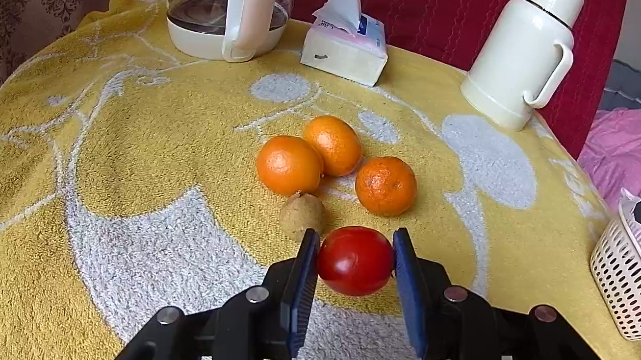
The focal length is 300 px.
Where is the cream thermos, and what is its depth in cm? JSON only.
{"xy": [526, 52], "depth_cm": 34.9}
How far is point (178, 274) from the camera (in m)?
0.127
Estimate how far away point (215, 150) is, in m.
0.195
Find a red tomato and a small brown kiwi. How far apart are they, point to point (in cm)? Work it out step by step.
Red tomato: at (356, 260), depth ≈ 10.5 cm
Small brown kiwi: at (301, 215), depth ≈ 15.8 cm
Gap in the image plane ≈ 3.0 cm
Depth gap = 15.8 - 10.5 = 5.3 cm
Distance = √(gap in the image plane² + depth gap²) = √(3.0² + 5.3²) = 6.1 cm
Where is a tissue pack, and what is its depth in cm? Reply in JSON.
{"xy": [344, 45], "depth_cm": 31.7}
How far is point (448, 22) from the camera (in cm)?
82.3
